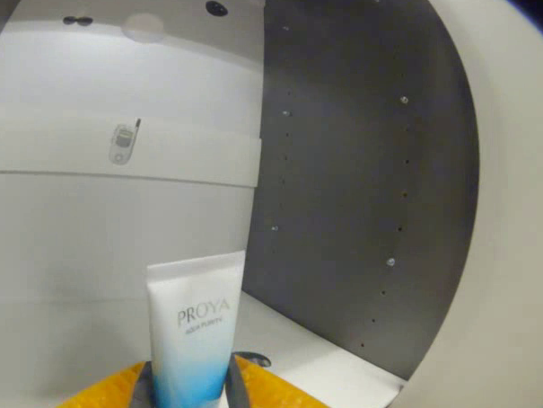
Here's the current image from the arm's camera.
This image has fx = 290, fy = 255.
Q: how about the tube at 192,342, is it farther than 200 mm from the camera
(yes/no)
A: No.
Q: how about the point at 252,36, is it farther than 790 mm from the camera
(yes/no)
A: No.
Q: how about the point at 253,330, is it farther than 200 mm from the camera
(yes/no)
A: Yes.
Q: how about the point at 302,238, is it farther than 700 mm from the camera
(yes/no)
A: No.
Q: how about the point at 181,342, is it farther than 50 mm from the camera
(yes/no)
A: Yes.
